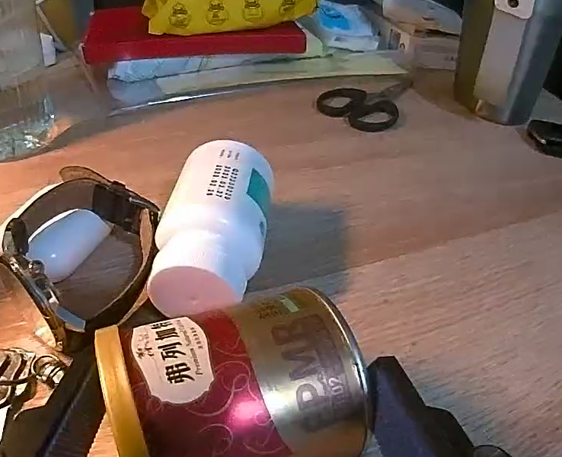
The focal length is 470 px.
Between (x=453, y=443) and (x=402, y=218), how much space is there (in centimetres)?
16.9

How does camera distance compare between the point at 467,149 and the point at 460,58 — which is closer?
the point at 467,149

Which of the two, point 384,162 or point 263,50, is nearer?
point 384,162

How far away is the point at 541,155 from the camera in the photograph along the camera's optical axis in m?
0.311

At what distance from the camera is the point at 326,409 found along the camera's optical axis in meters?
0.105

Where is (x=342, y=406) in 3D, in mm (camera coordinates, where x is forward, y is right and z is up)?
(106, 15, -42)

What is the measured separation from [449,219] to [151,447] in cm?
20.0

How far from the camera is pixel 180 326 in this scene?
0.113 meters

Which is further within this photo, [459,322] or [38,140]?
[38,140]

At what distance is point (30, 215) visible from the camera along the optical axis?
6.42 inches

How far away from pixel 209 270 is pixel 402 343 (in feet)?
0.273

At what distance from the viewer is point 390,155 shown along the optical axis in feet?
0.942

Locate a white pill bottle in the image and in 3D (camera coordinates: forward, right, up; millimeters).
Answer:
[213,219], at (166, -24, 3)

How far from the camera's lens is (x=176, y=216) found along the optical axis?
0.553 feet

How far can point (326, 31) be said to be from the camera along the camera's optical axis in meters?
0.391

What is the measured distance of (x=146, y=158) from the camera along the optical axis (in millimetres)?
265

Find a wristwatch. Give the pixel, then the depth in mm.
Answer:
[73, 259], 183 mm

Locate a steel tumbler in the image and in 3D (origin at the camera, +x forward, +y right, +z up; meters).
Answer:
(510, 27), at (0.281, 0.164, 0.140)

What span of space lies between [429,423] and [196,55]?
33.0 cm

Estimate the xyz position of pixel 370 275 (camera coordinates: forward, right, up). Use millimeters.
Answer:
(207, 40, -21)
